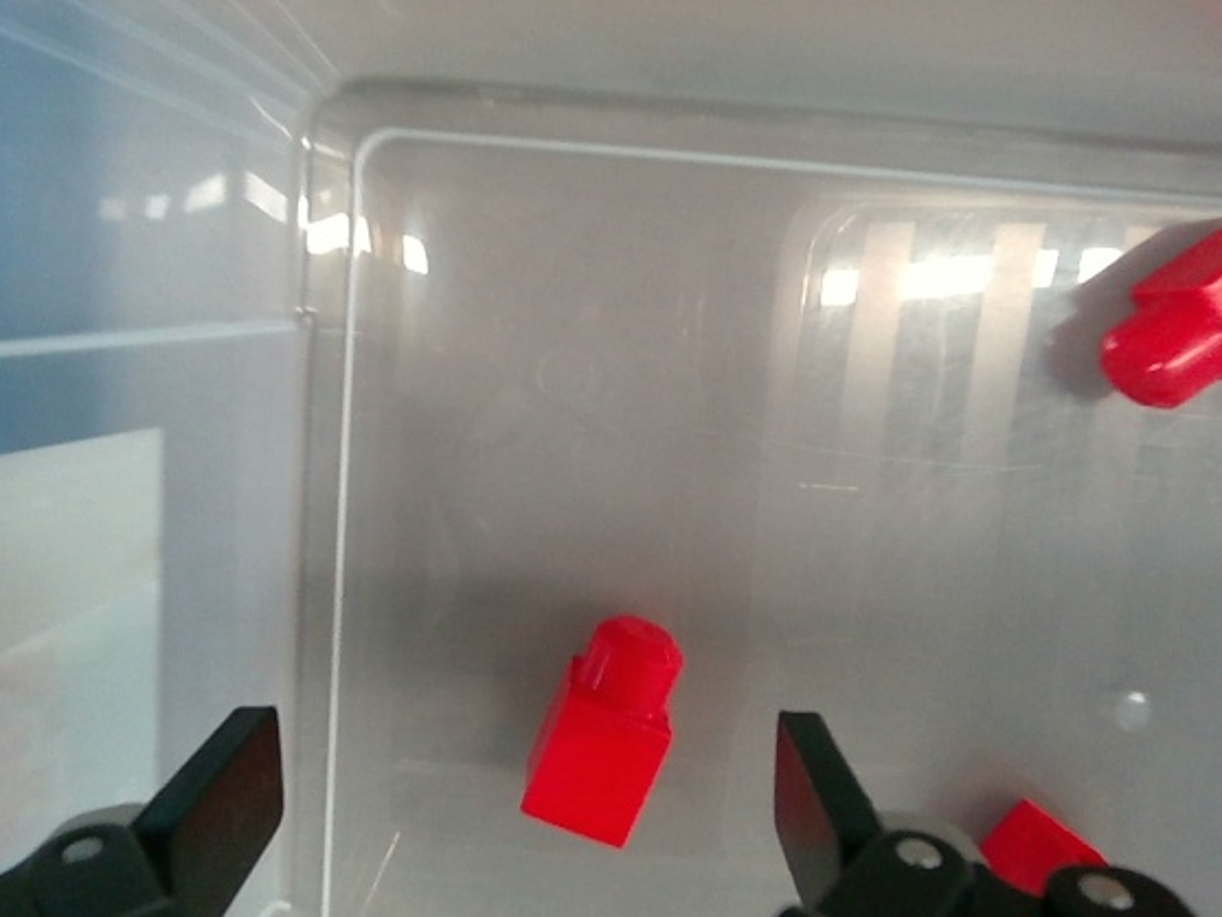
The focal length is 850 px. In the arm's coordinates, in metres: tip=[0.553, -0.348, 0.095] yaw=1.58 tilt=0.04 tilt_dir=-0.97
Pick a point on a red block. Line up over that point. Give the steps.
Red block: at (606, 733)
Spot straight below the gripper: (559, 607)
Error right in the image ≈ 0.015 m
Error up in the image ≈ -0.023 m
Image right, in the arm's axes = (cos(yaw), sin(yaw)) = (cos(1.58), sin(1.58)) = (-0.009, 1.000)
Image up, in the arm's axes = (-sin(yaw), cos(yaw)) = (-1.000, -0.009)
Move = error right × image right + error up × image up = 0.015 × (-0.009, 1.000) + (-0.023) × (-1.000, -0.009) = (0.023, 0.015) m
Target = tip + move = (0.553, -0.348) + (0.023, 0.015) = (0.576, -0.333) m
Distance to move = √(0.023² + 0.015²) = 0.027 m
Lined up before the move (within 0.02 m)? 0.027 ≥ 0.02, so no
